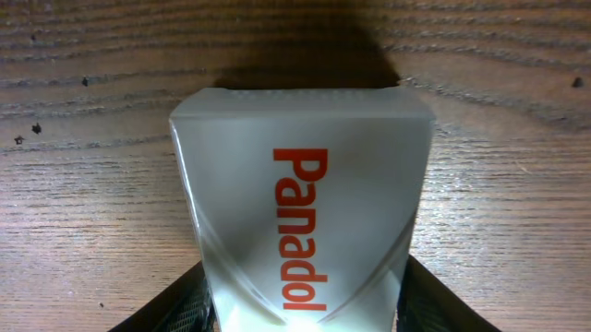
Which is at less depth: pixel (218, 214) or pixel (496, 203)?
Pixel (218, 214).
Looking from the camera, how much further away is pixel (475, 171) than pixel (391, 198)? Roughly is fine. Say it as you would aloud.
Two centimetres.
Kindly provide the distance between pixel (218, 214) and pixel (560, 259). Roughly is fine. Say it as you would aloud.
Eleven centimetres.
What's the depth of pixel (560, 259) in this frame? Roughly is fine. Say it as you would aloud.
Ten centimetres.
For this image, determine the depth of pixel (548, 113). Roughly is fine. Say it as you would aloud.
Eight centimetres.
Any idea how far pixel (496, 203) is from pixel (577, 168)? Roughly is fine. Say it as you would aloud.
Two centimetres.
What's the z-distance of pixel (577, 168) from the camera? Roughly is fine. Say it as you would aloud.
Eight centimetres.
